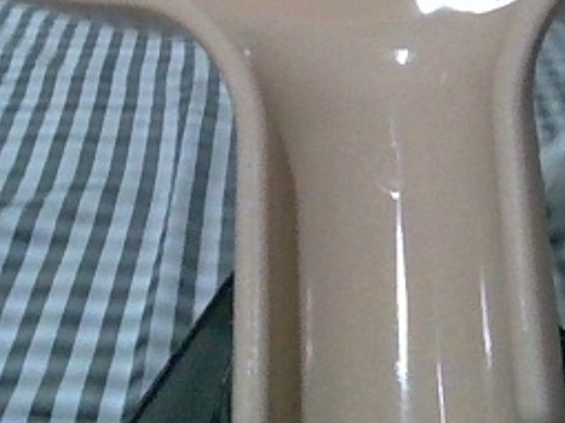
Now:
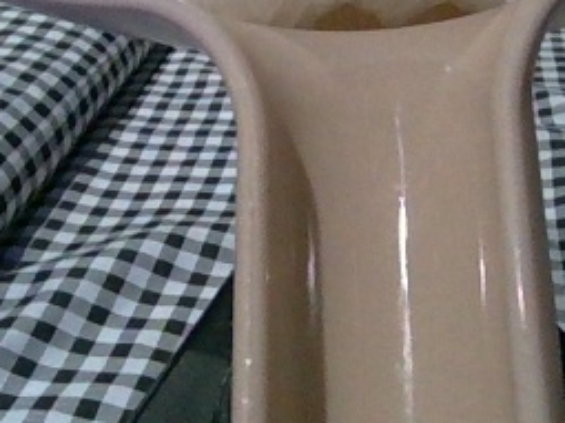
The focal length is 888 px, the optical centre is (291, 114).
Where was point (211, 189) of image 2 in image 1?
[22, 168]
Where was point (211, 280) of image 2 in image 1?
[26, 265]
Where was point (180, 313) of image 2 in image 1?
out of view
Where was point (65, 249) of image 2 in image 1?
out of view
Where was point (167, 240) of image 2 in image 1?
out of view
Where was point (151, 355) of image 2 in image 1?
out of view
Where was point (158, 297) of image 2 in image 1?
out of view
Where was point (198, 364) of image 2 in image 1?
on the gripper
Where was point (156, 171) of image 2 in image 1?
out of view
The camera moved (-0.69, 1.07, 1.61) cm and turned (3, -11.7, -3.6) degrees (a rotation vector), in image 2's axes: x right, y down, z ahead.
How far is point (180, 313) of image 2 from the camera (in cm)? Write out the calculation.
Match in image 1: out of view, so can't triangulate
Estimated depth ≈ 48.3 cm
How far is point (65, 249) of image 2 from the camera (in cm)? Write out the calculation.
Match in image 1: out of view, so can't triangulate
Estimated depth ≈ 54.3 cm
